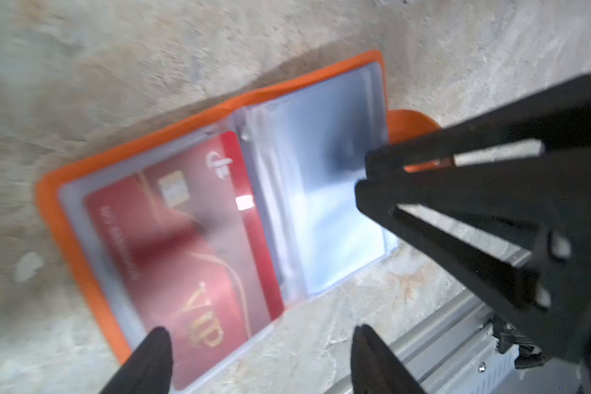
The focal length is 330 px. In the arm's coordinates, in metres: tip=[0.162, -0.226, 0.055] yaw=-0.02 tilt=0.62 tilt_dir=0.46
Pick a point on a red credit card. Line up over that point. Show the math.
Red credit card: at (176, 219)
Spot straight below the gripper: (203, 279)
Gap right in the picture: about -0.008 m
Gap up in the picture: about 0.025 m
Picture right, in the arm's axes = (cos(yaw), sin(yaw)) = (cos(-0.02), sin(-0.02)) = (1.000, -0.020)
Picture up, in the arm's axes = (-sin(yaw), cos(yaw)) = (0.020, 1.000)
Move = gap right * picture right + gap up * picture up = -0.008 * (1.000, -0.020) + 0.025 * (0.020, 1.000) = (-0.007, 0.025) m
Goal = tip + move = (0.162, -0.226) + (-0.007, 0.025) = (0.155, -0.201) m
Distance to move = sqrt((-0.007)^2 + 0.025^2) = 0.026 m
Lined up to begin with (within 0.02 m)? 0.026 >= 0.02, so no
